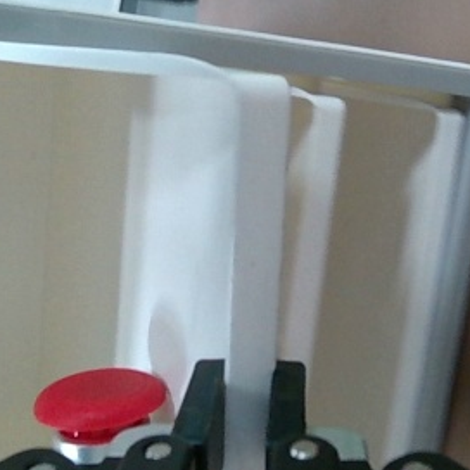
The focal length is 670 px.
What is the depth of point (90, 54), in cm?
18.1
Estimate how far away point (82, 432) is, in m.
0.208
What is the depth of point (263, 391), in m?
0.152
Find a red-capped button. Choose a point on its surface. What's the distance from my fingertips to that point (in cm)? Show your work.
Where the fingertips would meet: at (248, 424), depth ≈ 16.4 cm
Red-capped button: at (95, 405), depth ≈ 21.1 cm
Ahead = object depth − fingertip depth = 21.1 − 16.4 = 4.7 cm
Right of the fingertips ≈ -5.1 cm
Down from the fingertips ≈ 1.2 cm
Total distance = √(ahead² + right² + down²) = √(4.7² + (-5.1)² + 1.2²) = 7.0 cm
